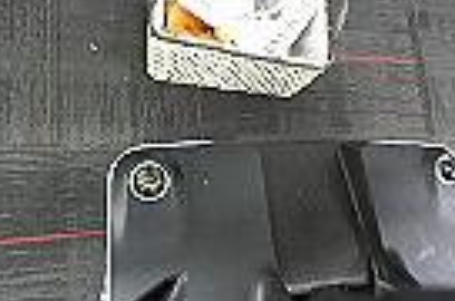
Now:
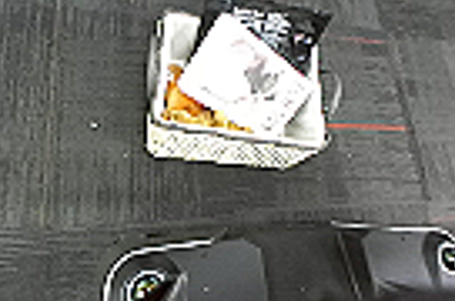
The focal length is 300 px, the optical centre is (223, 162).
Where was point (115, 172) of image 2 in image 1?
[116, 95]
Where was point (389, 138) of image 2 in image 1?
[397, 72]
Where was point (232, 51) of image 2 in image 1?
out of view
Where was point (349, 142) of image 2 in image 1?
[355, 74]
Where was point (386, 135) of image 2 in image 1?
[393, 68]
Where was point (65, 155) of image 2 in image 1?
[65, 76]
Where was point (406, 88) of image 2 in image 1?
[418, 20]
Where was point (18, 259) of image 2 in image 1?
[26, 174]
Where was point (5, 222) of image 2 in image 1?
[10, 139]
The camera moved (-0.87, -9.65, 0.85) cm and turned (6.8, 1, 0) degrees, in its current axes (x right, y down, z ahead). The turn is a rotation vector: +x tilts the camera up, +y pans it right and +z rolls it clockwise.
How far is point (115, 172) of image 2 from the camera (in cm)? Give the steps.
Match in image 1: (116, 95)
Lens distortion: small
Corrected for the turn = (116, 95) rotated by (-6.8, -1, 0) degrees = (112, 131)
Parallax in y = 131 - 172 = -41 px
Pixels from centre = 131 - 162 = -31 px
Depth = (focal length · move down - pixels from centre · move ahead) / parallax = (300 · (-9.65) - (-31) · 0.85) / (-41) = (-2895 - (-26.35)) / (-41) = -2868.65 / (-41) = 70.0 cm
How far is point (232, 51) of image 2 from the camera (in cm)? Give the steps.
Match in image 1: out of view, so can't triangulate
Estimated depth ≈ 61.6 cm
